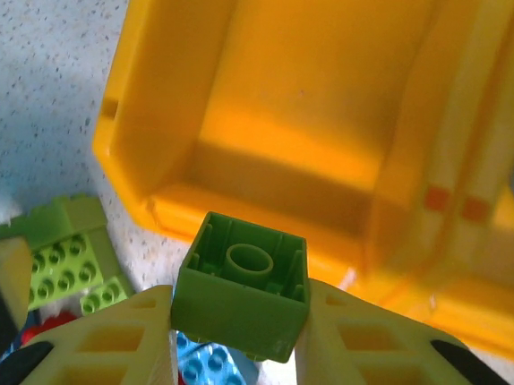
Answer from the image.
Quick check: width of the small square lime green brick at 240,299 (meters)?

0.029 meters

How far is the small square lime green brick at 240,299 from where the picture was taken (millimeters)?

71 millimeters

